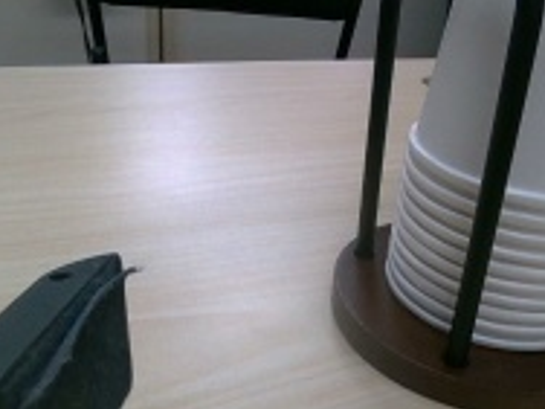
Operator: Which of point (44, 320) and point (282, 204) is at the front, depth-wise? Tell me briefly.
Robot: That would be point (44, 320).
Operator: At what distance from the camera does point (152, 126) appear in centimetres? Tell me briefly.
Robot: 38.9 cm.
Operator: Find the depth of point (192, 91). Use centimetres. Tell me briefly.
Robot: 45.9 cm or so.
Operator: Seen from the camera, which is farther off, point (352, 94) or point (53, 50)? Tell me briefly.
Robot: Point (53, 50) is the farther one.
